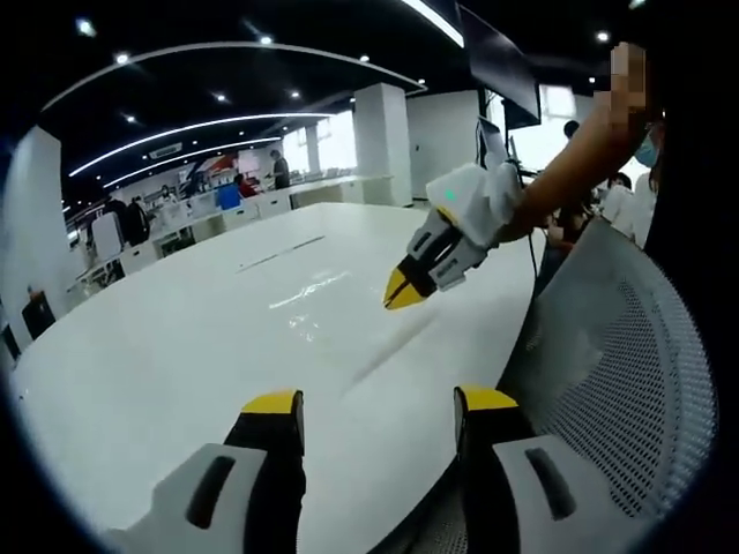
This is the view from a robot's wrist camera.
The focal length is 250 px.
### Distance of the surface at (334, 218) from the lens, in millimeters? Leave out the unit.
942

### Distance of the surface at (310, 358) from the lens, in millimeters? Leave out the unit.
276

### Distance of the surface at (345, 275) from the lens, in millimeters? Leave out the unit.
473

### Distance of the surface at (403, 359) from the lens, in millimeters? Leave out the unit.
264

